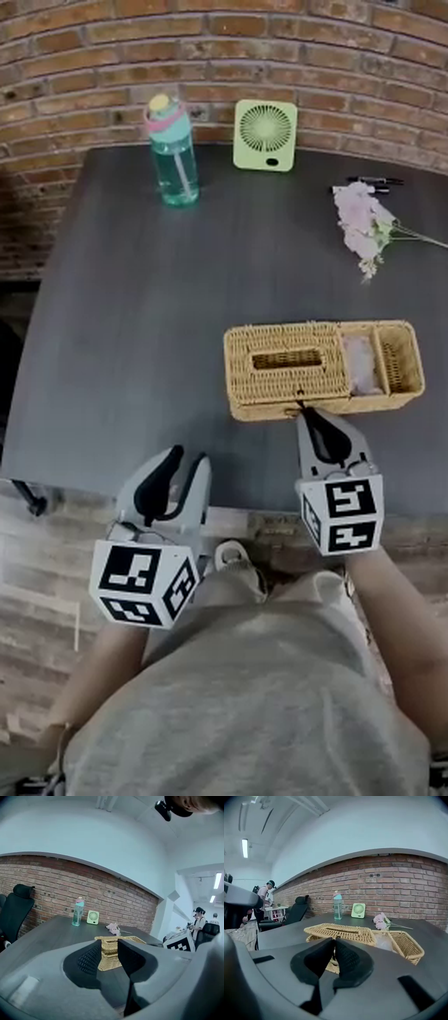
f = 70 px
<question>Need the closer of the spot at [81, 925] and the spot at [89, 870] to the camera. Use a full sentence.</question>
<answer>From the camera's viewpoint, the closer of the spot at [81, 925] and the spot at [89, 870] is the spot at [81, 925].</answer>
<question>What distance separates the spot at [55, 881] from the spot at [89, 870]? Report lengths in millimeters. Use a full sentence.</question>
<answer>A straight line from the spot at [55, 881] to the spot at [89, 870] would be 452 mm long.</answer>
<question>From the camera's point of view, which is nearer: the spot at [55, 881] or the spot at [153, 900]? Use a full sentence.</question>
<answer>Out of the spot at [55, 881] and the spot at [153, 900], closest to the camera is the spot at [55, 881].</answer>
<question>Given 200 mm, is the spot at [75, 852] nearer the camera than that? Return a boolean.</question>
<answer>False</answer>
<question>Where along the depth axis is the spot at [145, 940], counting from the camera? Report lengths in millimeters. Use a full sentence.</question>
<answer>The spot at [145, 940] has a depth from the camera of 636 mm.</answer>
